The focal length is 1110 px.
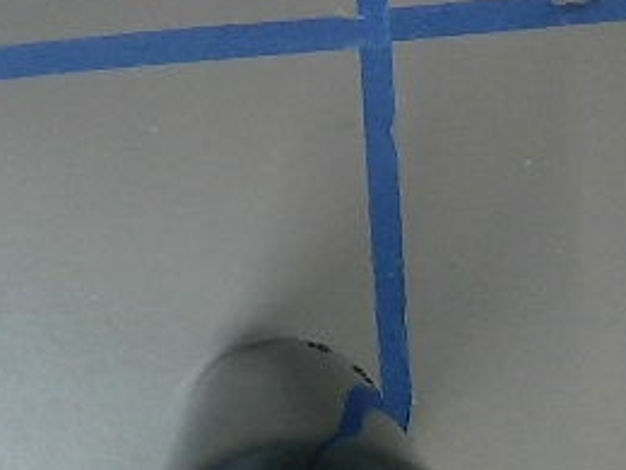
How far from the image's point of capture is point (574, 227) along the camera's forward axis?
35.7cm

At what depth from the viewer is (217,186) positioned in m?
0.348

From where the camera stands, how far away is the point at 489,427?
360 mm

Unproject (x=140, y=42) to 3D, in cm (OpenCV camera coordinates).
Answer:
(-5.2, -5.8, 34.3)

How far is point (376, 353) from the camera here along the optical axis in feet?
1.165

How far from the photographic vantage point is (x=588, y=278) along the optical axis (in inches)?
14.10

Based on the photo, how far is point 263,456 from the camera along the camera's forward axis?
213mm

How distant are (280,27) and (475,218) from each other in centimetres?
8.4

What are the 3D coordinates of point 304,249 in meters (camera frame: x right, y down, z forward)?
(-0.003, 0.005, 0.351)

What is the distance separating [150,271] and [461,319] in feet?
0.327

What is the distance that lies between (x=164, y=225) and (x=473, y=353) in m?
0.106

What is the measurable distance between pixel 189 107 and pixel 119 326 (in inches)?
2.83

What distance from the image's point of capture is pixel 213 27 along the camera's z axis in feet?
1.129

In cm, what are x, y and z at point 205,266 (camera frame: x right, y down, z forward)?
(-3.4, 1.0, 34.9)

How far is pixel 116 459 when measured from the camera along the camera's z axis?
0.352 m

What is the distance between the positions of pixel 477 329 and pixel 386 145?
65 mm

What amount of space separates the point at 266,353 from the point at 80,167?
81 millimetres

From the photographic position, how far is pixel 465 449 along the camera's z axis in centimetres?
36.0
